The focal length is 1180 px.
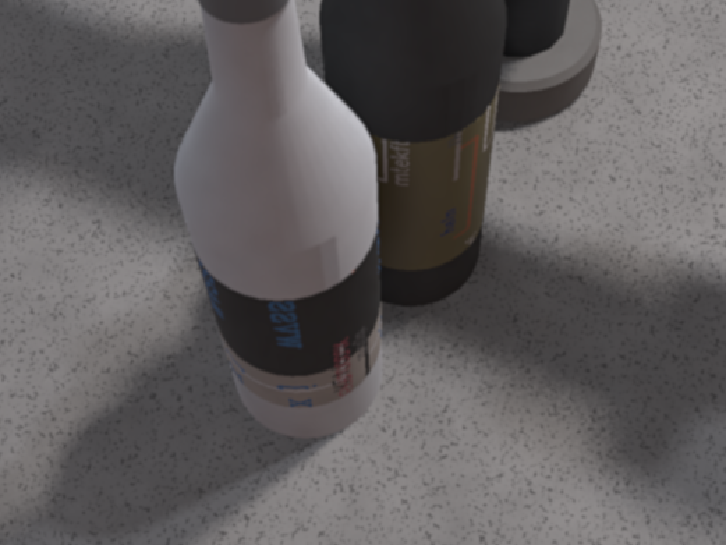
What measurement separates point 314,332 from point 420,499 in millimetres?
130

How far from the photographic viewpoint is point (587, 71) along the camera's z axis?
667 millimetres

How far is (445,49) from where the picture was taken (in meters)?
0.452

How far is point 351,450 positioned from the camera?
0.586m

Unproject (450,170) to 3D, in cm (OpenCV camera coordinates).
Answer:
(3.8, -4.4, 51.7)

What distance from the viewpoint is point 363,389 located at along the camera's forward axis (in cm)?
56.9

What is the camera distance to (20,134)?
0.684 metres

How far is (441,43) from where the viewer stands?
1.477 ft

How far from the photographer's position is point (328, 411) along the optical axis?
1.852 ft

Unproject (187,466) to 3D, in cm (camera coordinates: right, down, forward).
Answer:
(-8.7, 9.6, 58.5)

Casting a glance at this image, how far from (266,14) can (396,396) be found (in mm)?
288

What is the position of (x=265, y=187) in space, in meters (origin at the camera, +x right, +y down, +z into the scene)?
(-0.034, -0.029, 0.409)

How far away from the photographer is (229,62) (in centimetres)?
37.0

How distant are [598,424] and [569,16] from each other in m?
0.235

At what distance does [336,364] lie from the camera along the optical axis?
0.523 metres

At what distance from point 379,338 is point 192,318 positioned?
0.118 meters
